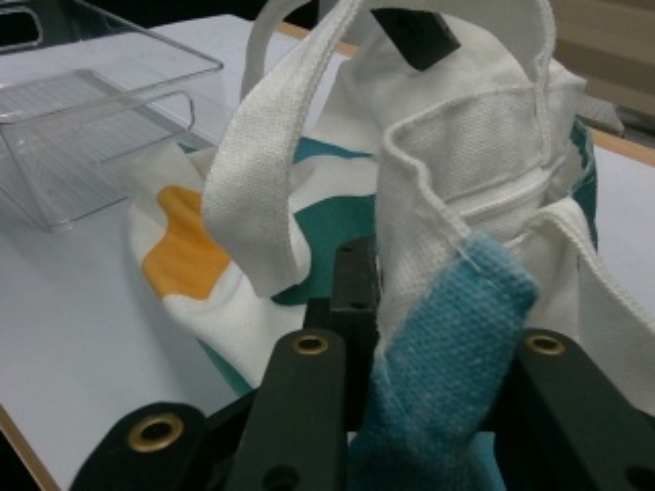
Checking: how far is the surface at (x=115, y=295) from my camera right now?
Approximately 27 cm.
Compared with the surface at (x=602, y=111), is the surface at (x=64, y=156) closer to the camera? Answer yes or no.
Yes.
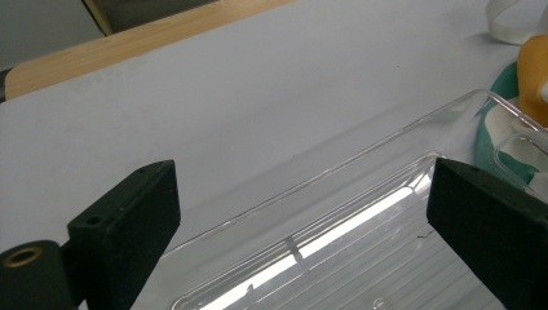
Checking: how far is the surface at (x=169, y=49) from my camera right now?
Approximately 34 cm.
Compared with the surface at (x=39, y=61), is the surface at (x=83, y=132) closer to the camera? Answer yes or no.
Yes.
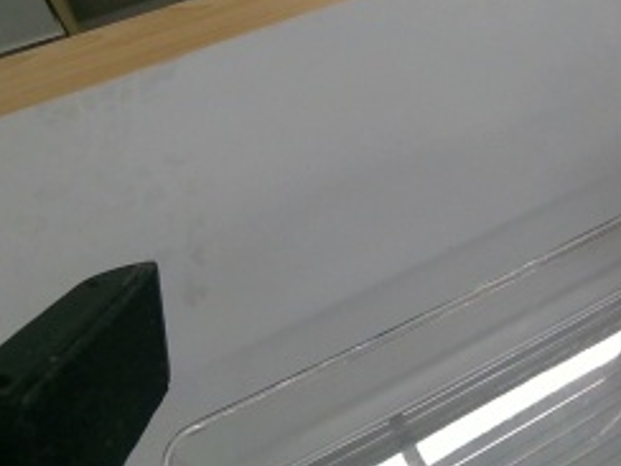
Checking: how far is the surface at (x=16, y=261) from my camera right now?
Approximately 30 cm.
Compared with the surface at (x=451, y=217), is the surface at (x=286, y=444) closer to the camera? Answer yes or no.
Yes.
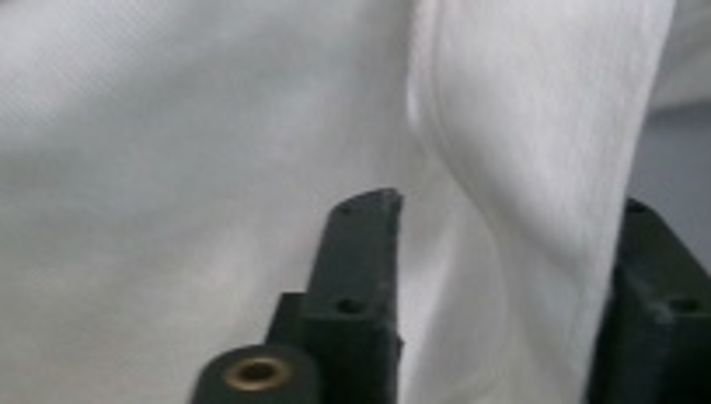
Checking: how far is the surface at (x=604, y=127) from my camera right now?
Approximately 7 cm.
